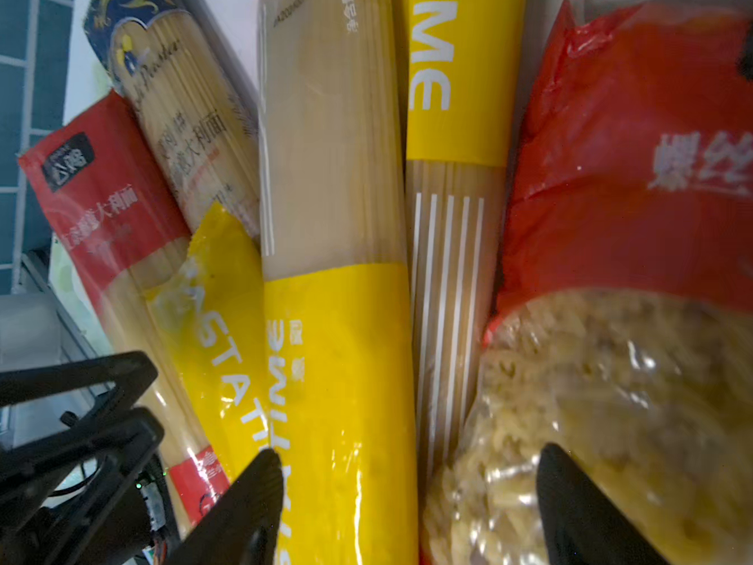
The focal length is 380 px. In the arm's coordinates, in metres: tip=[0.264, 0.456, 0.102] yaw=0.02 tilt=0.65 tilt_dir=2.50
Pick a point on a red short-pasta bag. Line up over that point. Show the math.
Red short-pasta bag: pixel (702, 159)
Where the gripper would land: (467, 390)
Gap right in the picture ≈ 0.060 m
Gap up in the picture ≈ 0.069 m
Picture right, in the arm's axes = (cos(yaw), sin(yaw)) = (cos(0.02), sin(0.02)) = (1.000, 0.020)
Picture up, in the arm's axes = (-sin(yaw), cos(yaw)) = (-0.020, 1.000)
Move = gap right × picture right + gap up × picture up = 0.060 × (1.000, 0.020) + 0.069 × (-0.020, 1.000) = (0.059, 0.070) m
New position = tip + move = (0.264, 0.456) + (0.059, 0.070) = (0.323, 0.526) m
Distance to move = √(0.059² + 0.070²) = 0.092 m
Already lined up (within 0.02 m)? 0.092 ≥ 0.02, so no
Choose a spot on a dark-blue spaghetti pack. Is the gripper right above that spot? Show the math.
Dark-blue spaghetti pack: pixel (134, 12)
Where the gripper would land: (467, 390)
Gap right in the picture ≈ -0.217 m
Gap up in the picture ≈ 0.171 m
Picture right, in the arm's axes = (cos(yaw), sin(yaw)) = (cos(0.02), sin(0.02)) = (1.000, 0.020)
Picture up, in the arm's axes = (-sin(yaw), cos(yaw)) = (-0.020, 1.000)
Move = gap right × picture right + gap up × picture up = -0.217 × (1.000, 0.020) + 0.171 × (-0.020, 1.000) = (-0.220, 0.167) m
New position = tip + move = (0.264, 0.456) + (-0.220, 0.167) = (0.044, 0.623) m
Distance to move = √((-0.220)² + 0.167²) = 0.276 m
Lined up (within 0.02 m)? 0.276 ≥ 0.02, so no
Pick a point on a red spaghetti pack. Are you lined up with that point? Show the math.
Red spaghetti pack: pixel (105, 200)
Where the gripper would land: (467, 390)
Gap right in the picture ≈ -0.231 m
Gap up in the picture ≈ 0.066 m
Picture right, in the arm's axes = (cos(yaw), sin(yaw)) = (cos(0.02), sin(0.02)) = (1.000, 0.020)
Picture up, in the arm's axes = (-sin(yaw), cos(yaw)) = (-0.020, 1.000)
Move = gap right × picture right + gap up × picture up = -0.231 × (1.000, 0.020) + 0.066 × (-0.020, 1.000) = (-0.232, 0.061) m
New position = tip + move = (0.264, 0.456) + (-0.232, 0.061) = (0.032, 0.517) m
Distance to move = √((-0.232)² + 0.061²) = 0.240 m
Lined up (within 0.02 m)? 0.240 ≥ 0.02, so no
